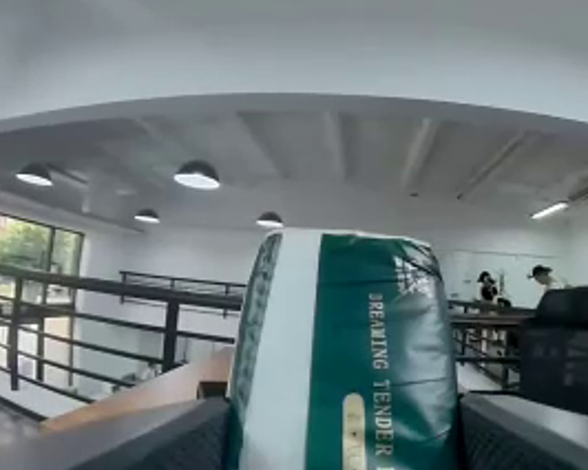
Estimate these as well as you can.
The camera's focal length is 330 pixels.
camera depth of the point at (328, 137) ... 5.6 m
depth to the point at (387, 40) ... 1.8 m
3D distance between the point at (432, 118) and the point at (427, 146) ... 3.7 m
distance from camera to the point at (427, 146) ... 5.2 m
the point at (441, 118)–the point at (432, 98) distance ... 0.2 m
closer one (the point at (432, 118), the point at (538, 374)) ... the point at (538, 374)
